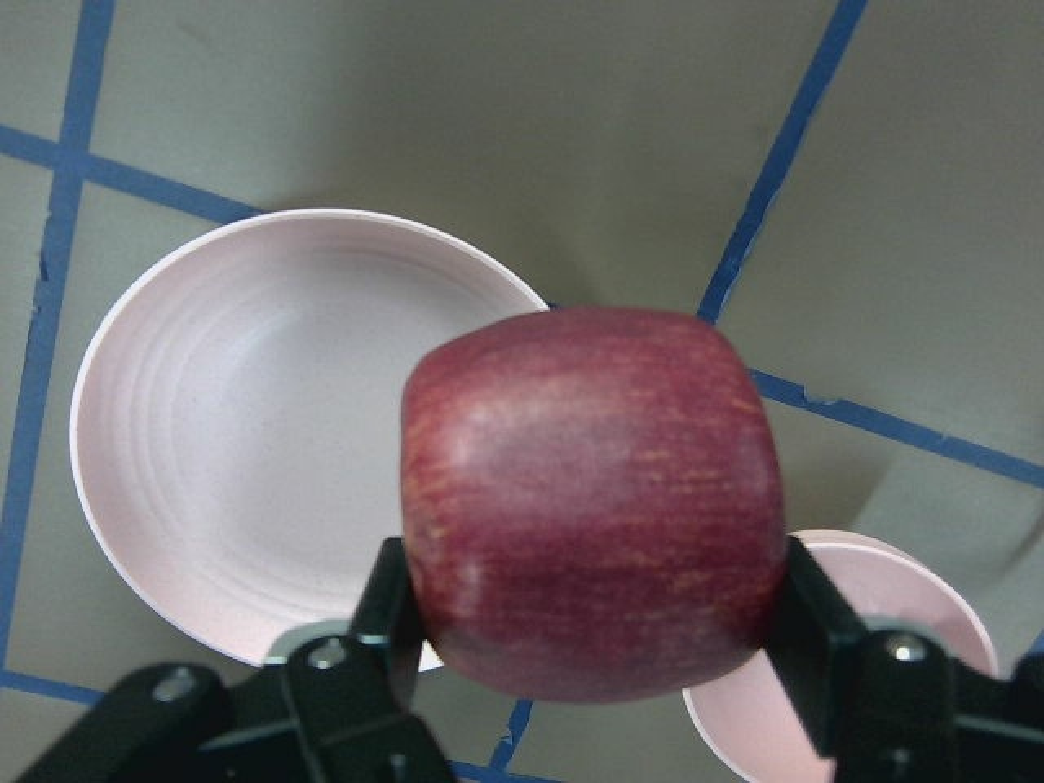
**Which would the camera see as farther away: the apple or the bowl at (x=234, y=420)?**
The bowl

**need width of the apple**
66 millimeters

